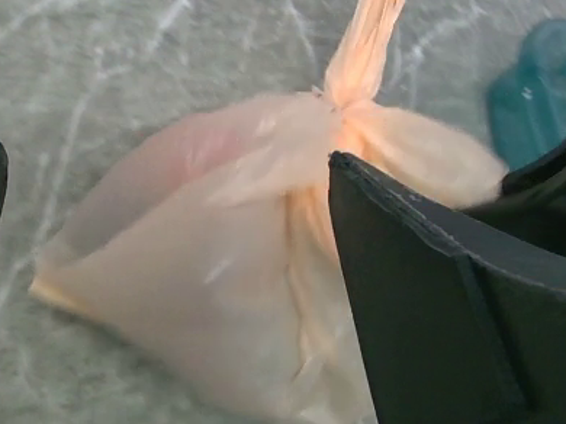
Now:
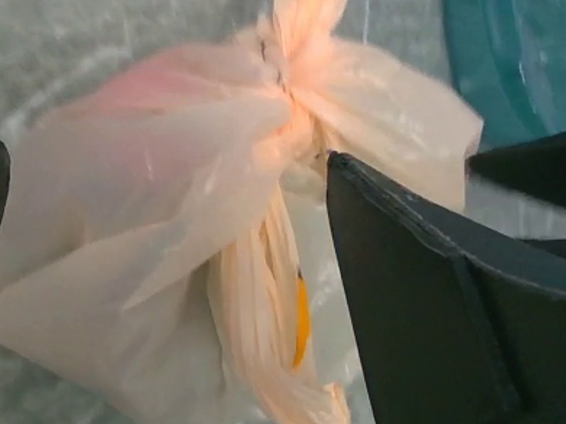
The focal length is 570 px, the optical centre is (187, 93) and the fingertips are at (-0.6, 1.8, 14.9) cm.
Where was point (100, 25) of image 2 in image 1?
[169, 119]
